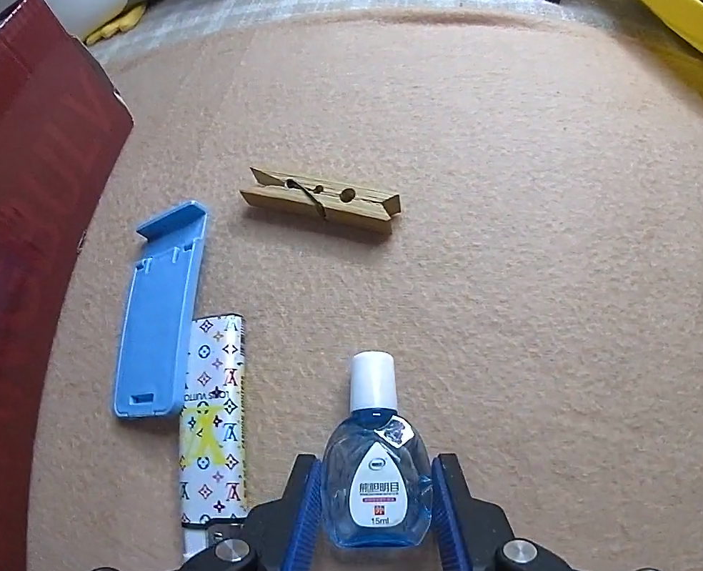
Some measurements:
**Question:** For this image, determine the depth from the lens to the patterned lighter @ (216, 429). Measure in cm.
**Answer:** Roughly 12.5 cm.

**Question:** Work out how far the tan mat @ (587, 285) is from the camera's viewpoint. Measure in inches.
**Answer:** Looks like 5.3 in.

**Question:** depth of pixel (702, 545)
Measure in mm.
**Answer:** Approximately 90 mm.

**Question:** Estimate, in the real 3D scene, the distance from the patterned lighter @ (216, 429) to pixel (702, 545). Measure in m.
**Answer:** About 0.165 m apart.

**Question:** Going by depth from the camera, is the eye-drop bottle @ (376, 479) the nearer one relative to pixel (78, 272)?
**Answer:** Yes

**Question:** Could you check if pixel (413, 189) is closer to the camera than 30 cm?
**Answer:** Yes

